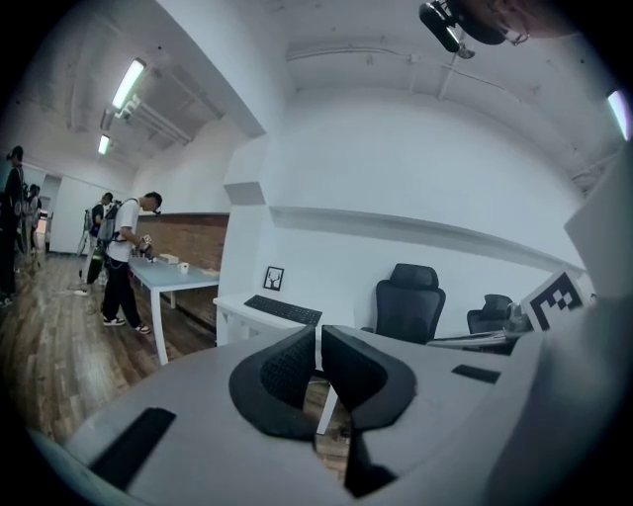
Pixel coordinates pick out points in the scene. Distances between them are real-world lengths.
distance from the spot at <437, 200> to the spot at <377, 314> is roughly 100.9 cm
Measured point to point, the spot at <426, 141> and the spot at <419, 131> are 12.9 cm apart.
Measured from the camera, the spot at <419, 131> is 100.2 cm away.
